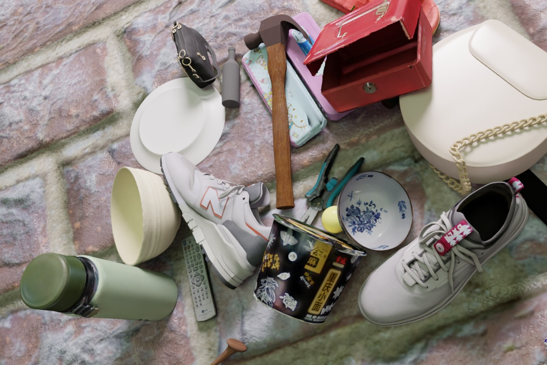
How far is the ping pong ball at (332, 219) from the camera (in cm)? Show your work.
Edges: (329, 206), (336, 233)
Actual size parallel to the image plane ≈ 4.1 cm
Size in the image = √((336 − 329)² + (233 − 206)²) = 28 px
Focal length ≈ 470 px
Depth = focal length × actual size ÷ size in the image = 470 × 4.1 ÷ 28 = 68.8 cm
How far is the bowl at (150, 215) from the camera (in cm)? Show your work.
Edges: (135, 168), (135, 265)
Actual size parallel to the image plane ≈ 15.1 cm
Size in the image = 265 − 168 = 97 px
Depth = focal length × actual size ÷ size in the image = 470 × 15.1 ÷ 97 = 73.2 cm
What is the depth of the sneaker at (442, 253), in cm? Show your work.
Edges: (365, 318), (518, 185)
Actual size parallel to the image plane ≈ 25.3 cm
Size in the image = √((518 − 365)² + (318 − 185)²) = 203 px
Depth = focal length × actual size ÷ size in the image = 470 × 25.3 ÷ 203 = 58.6 cm
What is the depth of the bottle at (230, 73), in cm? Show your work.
Edges: (231, 46), (230, 108)
Actual size parallel to the image plane ≈ 10.9 cm
Size in the image = √((231 − 230)² + (108 − 46)²) = 62 px
Depth = focal length × actual size ÷ size in the image = 470 × 10.9 ÷ 62 = 82.6 cm
